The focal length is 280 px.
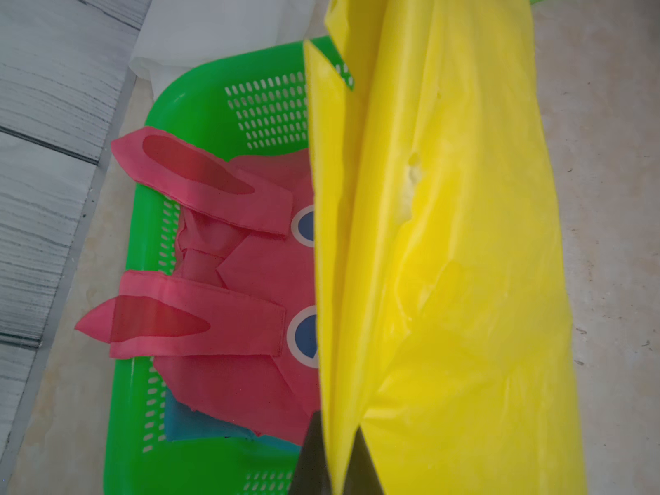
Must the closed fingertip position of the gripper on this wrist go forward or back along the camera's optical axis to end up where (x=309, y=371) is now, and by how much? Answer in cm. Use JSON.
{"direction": "forward", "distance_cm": 11.9}

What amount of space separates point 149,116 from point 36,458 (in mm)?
345

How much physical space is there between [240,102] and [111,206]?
0.725 ft

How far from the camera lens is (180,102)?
0.861 feet

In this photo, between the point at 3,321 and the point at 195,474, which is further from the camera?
the point at 3,321

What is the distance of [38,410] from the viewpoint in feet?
0.929

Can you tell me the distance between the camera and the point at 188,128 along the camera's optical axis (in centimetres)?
27.4

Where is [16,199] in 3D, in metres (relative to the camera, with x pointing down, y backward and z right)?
(-0.049, -0.295, -0.342)

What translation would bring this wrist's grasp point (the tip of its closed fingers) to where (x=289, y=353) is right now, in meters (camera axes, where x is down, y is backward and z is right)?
(0.026, -0.123, -0.030)

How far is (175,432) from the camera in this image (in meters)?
0.196

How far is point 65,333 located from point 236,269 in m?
0.242

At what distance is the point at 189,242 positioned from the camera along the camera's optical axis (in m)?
0.234

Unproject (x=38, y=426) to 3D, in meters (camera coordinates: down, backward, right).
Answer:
(0.178, -0.278, -0.310)

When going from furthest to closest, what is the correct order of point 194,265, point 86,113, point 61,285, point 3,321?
point 86,113 > point 61,285 > point 3,321 > point 194,265

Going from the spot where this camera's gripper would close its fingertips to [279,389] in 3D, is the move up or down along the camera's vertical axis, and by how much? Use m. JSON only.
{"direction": "down", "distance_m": 0.049}

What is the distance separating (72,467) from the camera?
0.263 meters

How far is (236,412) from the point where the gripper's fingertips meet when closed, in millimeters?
141

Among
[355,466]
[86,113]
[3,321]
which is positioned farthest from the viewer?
[86,113]

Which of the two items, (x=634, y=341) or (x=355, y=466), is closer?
(x=355, y=466)

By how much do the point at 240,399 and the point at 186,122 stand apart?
24.2 centimetres

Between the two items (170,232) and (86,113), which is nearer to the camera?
(170,232)

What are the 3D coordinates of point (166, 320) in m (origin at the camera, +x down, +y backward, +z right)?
(0.049, -0.192, -0.117)

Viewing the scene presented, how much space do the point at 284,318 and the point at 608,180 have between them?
0.342m

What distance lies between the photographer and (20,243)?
29.5 centimetres

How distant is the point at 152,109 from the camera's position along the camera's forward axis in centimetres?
25.9

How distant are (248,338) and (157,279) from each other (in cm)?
7.7

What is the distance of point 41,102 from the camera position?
321mm
